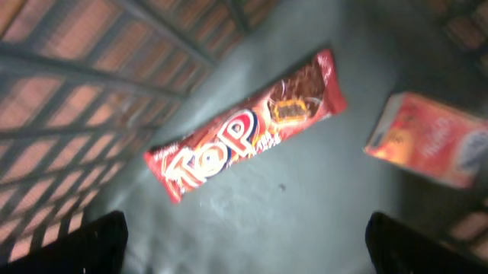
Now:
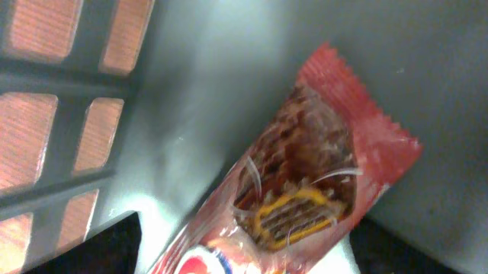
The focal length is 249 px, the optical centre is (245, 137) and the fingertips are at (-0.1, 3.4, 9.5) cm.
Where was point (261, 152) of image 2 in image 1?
[289, 80]
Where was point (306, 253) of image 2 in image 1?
[289, 128]
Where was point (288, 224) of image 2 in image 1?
[287, 113]
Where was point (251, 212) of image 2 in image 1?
[275, 102]
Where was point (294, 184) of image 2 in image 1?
[296, 96]
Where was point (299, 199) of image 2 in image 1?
[296, 104]
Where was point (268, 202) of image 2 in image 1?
[284, 100]
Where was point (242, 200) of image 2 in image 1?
[273, 96]
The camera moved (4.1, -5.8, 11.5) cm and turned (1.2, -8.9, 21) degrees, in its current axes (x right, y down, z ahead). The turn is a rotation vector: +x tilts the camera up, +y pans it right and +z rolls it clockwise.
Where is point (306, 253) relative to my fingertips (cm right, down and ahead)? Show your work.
In image 1: (289, 128)
Lens distortion: small
With the camera's turn undone = (289, 128) rotated by (-1.2, 8.9, -21) degrees = (324, 110)
Shift in y = 110 − 253 = -143 px
Pixels from centre = 110 − 137 = -27 px
Depth = (focal length × move down − pixels from centre × move ahead) ÷ shift = (249 × (-5.8) − (-27) × 11.5) ÷ (-143) = (-1444.2 − (-310.5)) ÷ (-143) = -1133.7 ÷ (-143) = 7.9 cm
Right of the camera = (x − centre x) × depth ÷ focal length = (306 − 245) × 7.9 ÷ 249 = 1.9 cm
Down from the camera = (y − centre y) × depth ÷ focal length = (253 − 137) × 7.9 ÷ 249 = 3.7 cm
From the fingertips = (right, down, depth) − fingertips = (1.9, 3.7, 7.9) − (-0.1, 3.4, 9.5) = (2.0, 0.3, -1.6) cm
If I closed now, would that point be between the fingertips? maybe
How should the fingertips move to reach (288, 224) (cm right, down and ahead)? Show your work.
In image 1: (287, 113)
Lens distortion: small
With the camera's turn undone = (287, 113) rotated by (-1.2, 8.9, -21) degrees = (316, 96)
Shift in y = 96 − 224 = -128 px
Pixels from centre = 96 − 137 = -41 px
Depth = (focal length × move down − pixels from centre × move ahead) ÷ shift = (249 × (-5.8) − (-41) × 11.5) ÷ (-128) = (-1444.2 − (-471.5)) ÷ (-128) = -972.7 ÷ (-128) = 7.6 cm
Right of the camera = (x − centre x) × depth ÷ focal length = (288 − 245) × 7.6 ÷ 249 = 1.3 cm
Down from the camera = (y − centre y) × depth ÷ focal length = (224 − 137) × 7.6 ÷ 249 = 2.7 cm
From the fingertips = (right, down, depth) − fingertips = (1.3, 2.7, 7.6) − (-0.1, 3.4, 9.5) = (1.4, -0.7, -1.9) cm
If I closed now, would that point be between the fingertips? maybe
